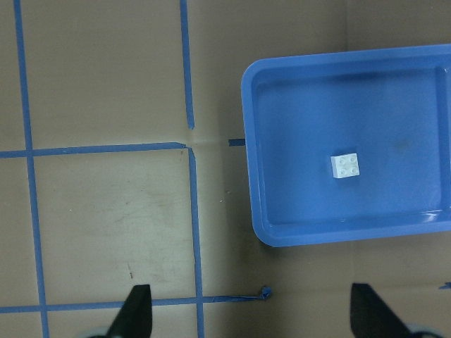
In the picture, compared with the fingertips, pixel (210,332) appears lower.
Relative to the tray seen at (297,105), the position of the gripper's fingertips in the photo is lower.
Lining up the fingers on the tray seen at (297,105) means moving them 9 cm right and 12 cm up.
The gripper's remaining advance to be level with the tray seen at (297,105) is 34 cm.
